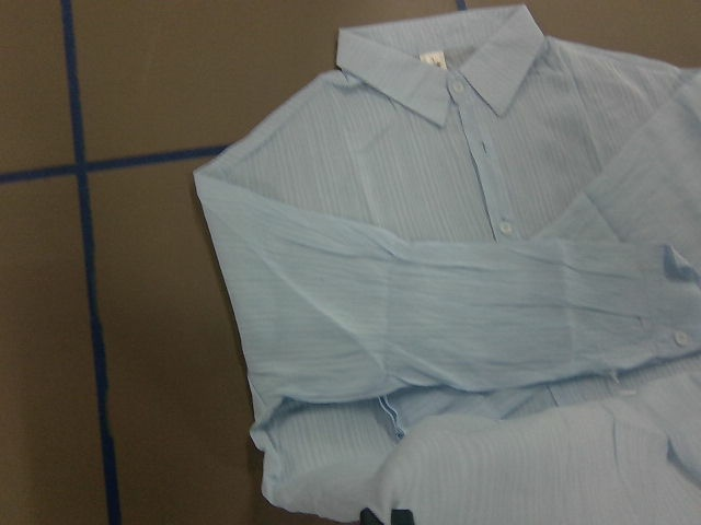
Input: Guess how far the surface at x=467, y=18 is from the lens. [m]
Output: 0.49 m
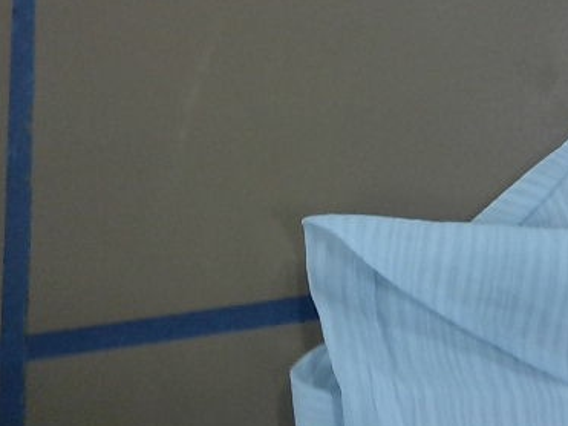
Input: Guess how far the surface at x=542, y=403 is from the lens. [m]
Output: 0.25 m
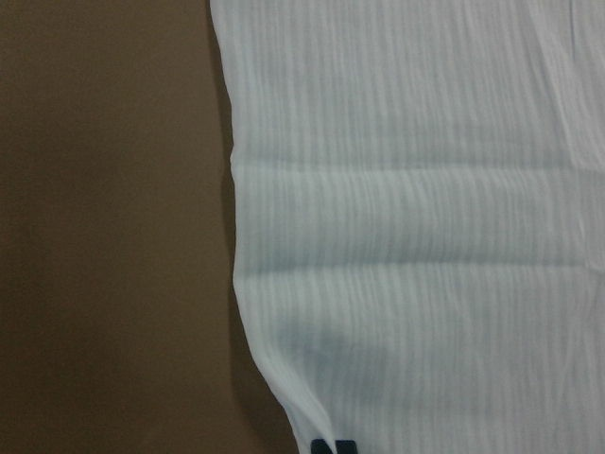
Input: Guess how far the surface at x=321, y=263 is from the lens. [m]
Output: 0.17 m
